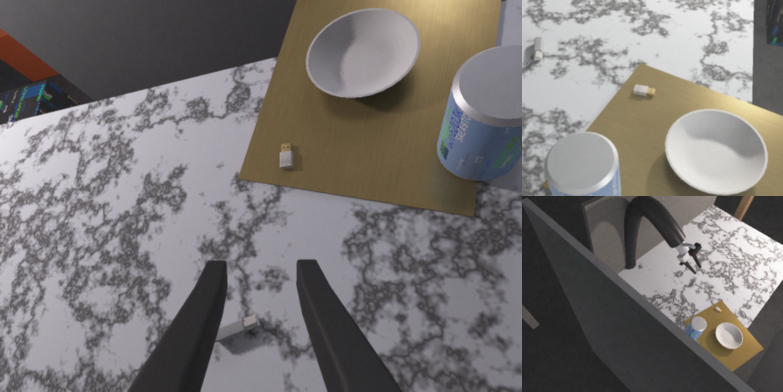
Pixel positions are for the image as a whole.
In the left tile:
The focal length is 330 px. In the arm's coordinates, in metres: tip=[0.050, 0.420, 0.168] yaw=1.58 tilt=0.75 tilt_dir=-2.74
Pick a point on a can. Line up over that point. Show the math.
Can: at (483, 116)
Where the gripper would land if it went straight down: (335, 305)
Error right in the picture ≈ 0.138 m
Error up in the picture ≈ 0.123 m
Picture right, in the arm's axes = (cos(yaw), sin(yaw)) = (cos(1.58), sin(1.58)) = (-0.009, 1.000)
Picture up, in the arm's axes = (-sin(yaw), cos(yaw)) = (-1.000, -0.009)
Move = error right * picture right + error up * picture up = 0.138 * (-0.009, 1.000) + 0.123 * (-1.000, -0.009) = (-0.124, 0.137) m
Goal = tip + move = (0.050, 0.420) + (-0.124, 0.137) = (-0.074, 0.557) m
Distance to move = sqrt((-0.124)^2 + 0.137^2) = 0.185 m
Lined up to begin with (within 0.02 m)? 0.185 >= 0.02, so no
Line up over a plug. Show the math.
Plug: at (237, 328)
Where the gripper would land if it went straight down: (335, 305)
Error right in the picture ≈ -0.104 m
Error up in the picture ≈ -0.019 m
Picture right, in the arm's axes = (cos(yaw), sin(yaw)) = (cos(1.58), sin(1.58)) = (-0.009, 1.000)
Picture up, in the arm's axes = (-sin(yaw), cos(yaw)) = (-1.000, -0.009)
Move = error right * picture right + error up * picture up = -0.104 * (-0.009, 1.000) + (-0.019) * (-1.000, -0.009) = (0.020, -0.104) m
Goal = tip + move = (0.050, 0.420) + (0.020, -0.104) = (0.070, 0.316) m
Distance to move = sqrt(0.020^2 + (-0.104)^2) = 0.106 m
Lined up to begin with (within 0.02 m)? 0.106 >= 0.02, so no
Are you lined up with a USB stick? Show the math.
USB stick: at (286, 157)
Where the gripper would land if it went straight down: (335, 305)
Error right in the picture ≈ -0.041 m
Error up in the picture ≈ 0.176 m
Picture right, in the arm's axes = (cos(yaw), sin(yaw)) = (cos(1.58), sin(1.58)) = (-0.009, 1.000)
Picture up, in the arm's axes = (-sin(yaw), cos(yaw)) = (-1.000, -0.009)
Move = error right * picture right + error up * picture up = -0.041 * (-0.009, 1.000) + 0.176 * (-1.000, -0.009) = (-0.176, -0.043) m
Goal = tip + move = (0.050, 0.420) + (-0.176, -0.043) = (-0.126, 0.377) m
Distance to move = sqrt((-0.176)^2 + (-0.043)^2) = 0.181 m
Lined up (within 0.02 m)? 0.181 >= 0.02, so no
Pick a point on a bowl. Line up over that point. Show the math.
Bowl: at (363, 52)
Where the gripper would land if it went straight down: (335, 305)
Error right in the picture ≈ 0.068 m
Error up in the picture ≈ 0.309 m
Picture right, in the arm's axes = (cos(yaw), sin(yaw)) = (cos(1.58), sin(1.58)) = (-0.009, 1.000)
Picture up, in the arm's axes = (-sin(yaw), cos(yaw)) = (-1.000, -0.009)
Move = error right * picture right + error up * picture up = 0.068 * (-0.009, 1.000) + 0.309 * (-1.000, -0.009) = (-0.310, 0.065) m
Goal = tip + move = (0.050, 0.420) + (-0.310, 0.065) = (-0.260, 0.485) m
Distance to move = sqrt((-0.310)^2 + 0.065^2) = 0.317 m
Lined up to begin with (within 0.02 m)? 0.317 >= 0.02, so no
